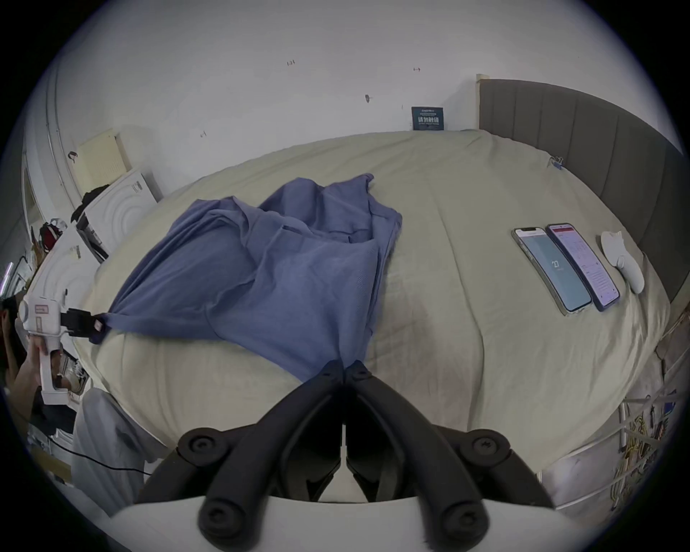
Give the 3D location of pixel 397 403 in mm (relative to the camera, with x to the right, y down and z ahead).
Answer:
(20, 49, 67)

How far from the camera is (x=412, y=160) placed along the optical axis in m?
0.424

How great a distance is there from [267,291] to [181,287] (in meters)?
0.138

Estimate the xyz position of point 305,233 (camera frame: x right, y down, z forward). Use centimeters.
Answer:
(-4.6, -5.0, 23.3)

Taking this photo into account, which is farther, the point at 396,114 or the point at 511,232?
the point at 396,114

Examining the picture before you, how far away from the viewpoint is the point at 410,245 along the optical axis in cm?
23.8

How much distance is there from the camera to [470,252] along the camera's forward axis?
216 millimetres

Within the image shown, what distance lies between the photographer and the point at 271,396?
5.85 inches

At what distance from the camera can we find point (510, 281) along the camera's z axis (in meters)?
0.179

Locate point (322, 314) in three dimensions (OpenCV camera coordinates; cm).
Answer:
(-2.0, 3.3, 17.3)

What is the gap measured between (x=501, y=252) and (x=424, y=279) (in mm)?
120

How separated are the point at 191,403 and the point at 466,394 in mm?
260

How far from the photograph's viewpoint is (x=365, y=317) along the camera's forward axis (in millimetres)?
165

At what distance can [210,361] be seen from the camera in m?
0.176

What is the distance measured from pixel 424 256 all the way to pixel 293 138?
1.097 metres

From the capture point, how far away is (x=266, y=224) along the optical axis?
0.801ft

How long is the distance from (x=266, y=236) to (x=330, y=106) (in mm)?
1008

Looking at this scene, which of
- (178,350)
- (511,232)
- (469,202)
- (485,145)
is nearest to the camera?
(178,350)

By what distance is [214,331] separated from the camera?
0.611 ft

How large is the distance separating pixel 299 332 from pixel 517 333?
204mm

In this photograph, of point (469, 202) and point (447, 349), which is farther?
point (469, 202)

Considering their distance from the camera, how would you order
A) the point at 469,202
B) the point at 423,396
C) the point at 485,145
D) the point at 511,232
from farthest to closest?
the point at 485,145
the point at 469,202
the point at 511,232
the point at 423,396

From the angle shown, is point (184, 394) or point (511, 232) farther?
point (511, 232)
